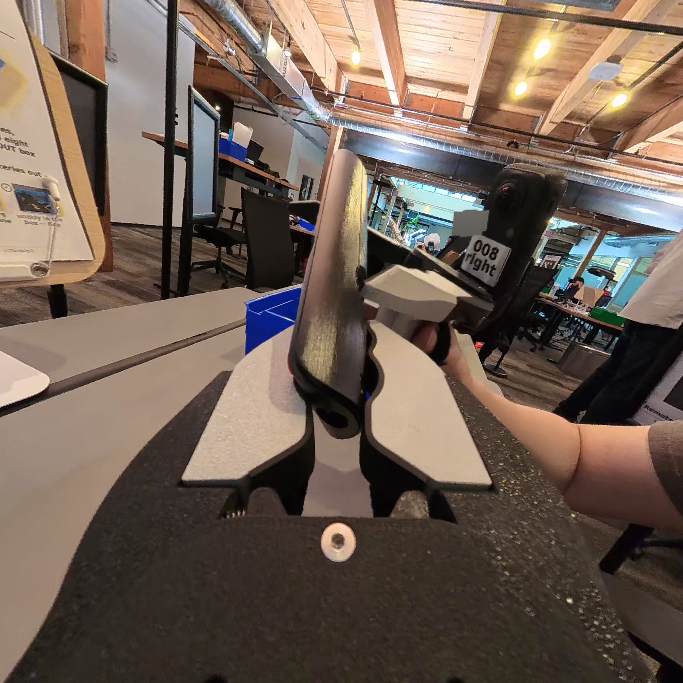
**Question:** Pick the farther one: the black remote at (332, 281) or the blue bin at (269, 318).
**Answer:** The blue bin.

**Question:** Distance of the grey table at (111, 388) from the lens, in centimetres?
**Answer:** ~34.0 cm.

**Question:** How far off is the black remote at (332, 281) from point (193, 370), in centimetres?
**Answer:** ~38.6 cm.

